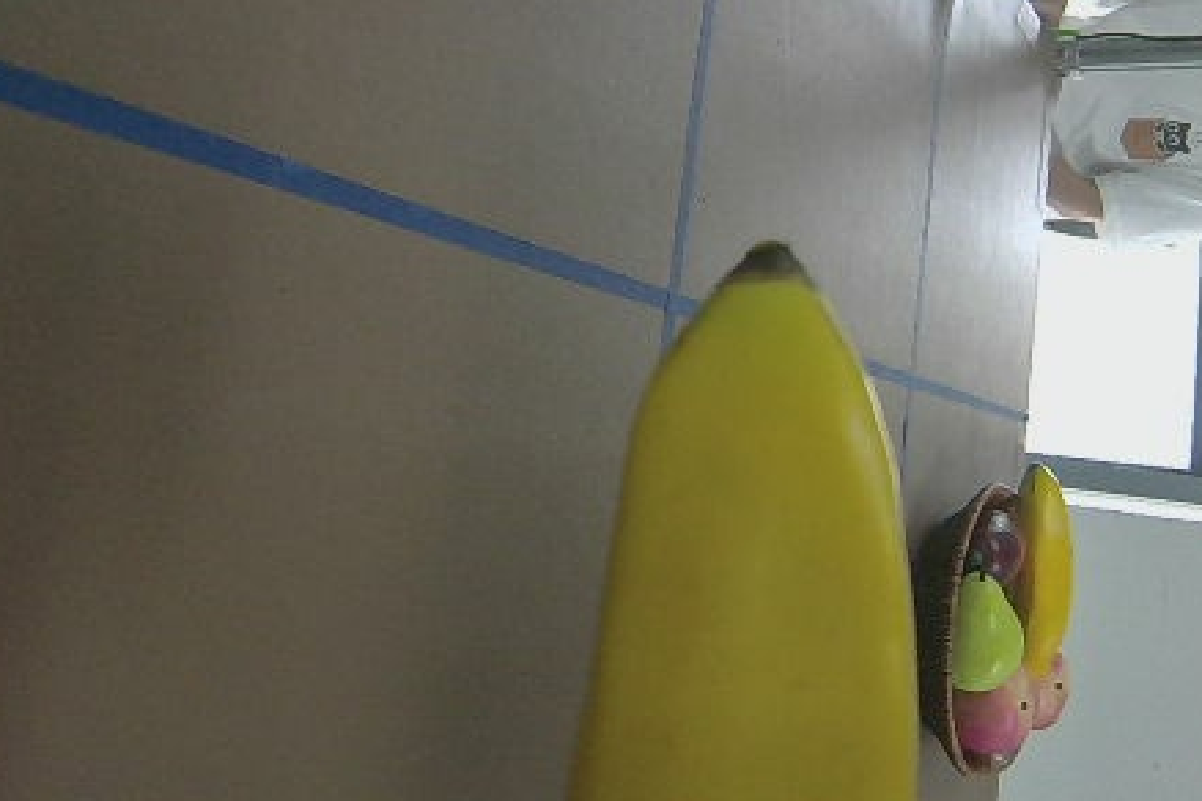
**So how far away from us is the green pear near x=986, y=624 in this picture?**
37.1 in

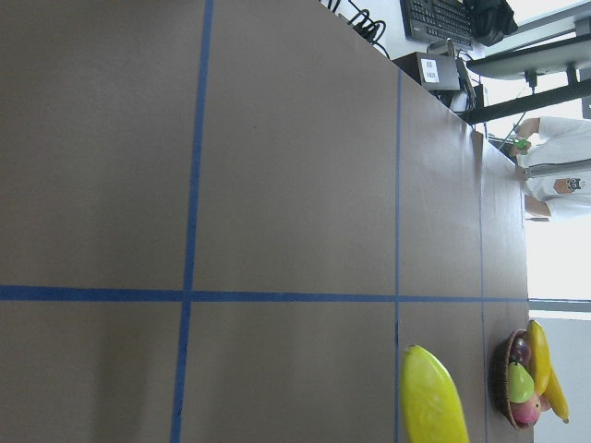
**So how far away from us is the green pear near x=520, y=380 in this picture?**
36.6 in

